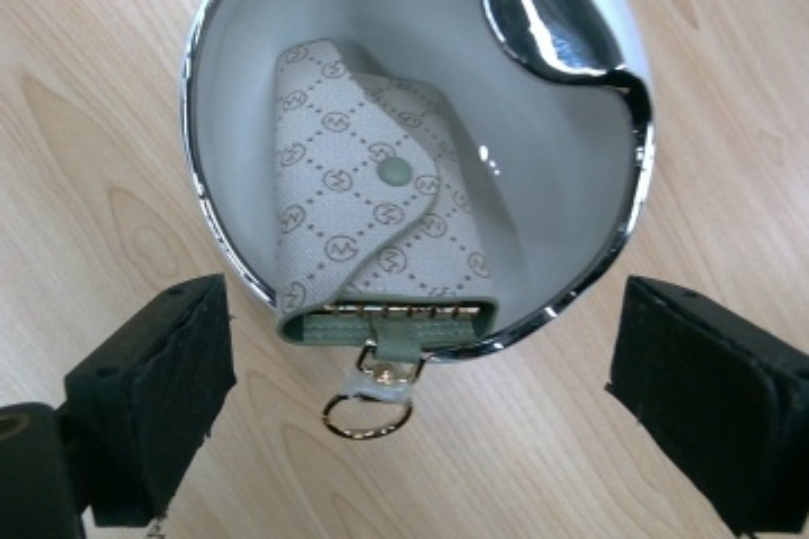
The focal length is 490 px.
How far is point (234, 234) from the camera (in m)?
0.147
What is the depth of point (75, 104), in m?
0.201
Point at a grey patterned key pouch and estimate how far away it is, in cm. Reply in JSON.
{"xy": [385, 284], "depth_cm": 13.0}
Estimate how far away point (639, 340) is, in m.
0.089
